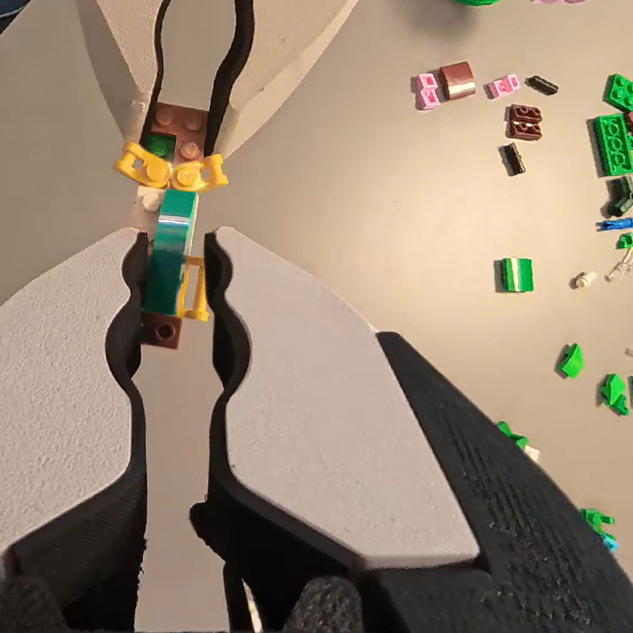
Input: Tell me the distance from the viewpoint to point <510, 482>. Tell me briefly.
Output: Maybe 8.0 cm.
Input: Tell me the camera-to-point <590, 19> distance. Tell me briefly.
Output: I'd say 35.6 cm.
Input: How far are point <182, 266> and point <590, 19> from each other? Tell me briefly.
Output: approx 31.9 cm
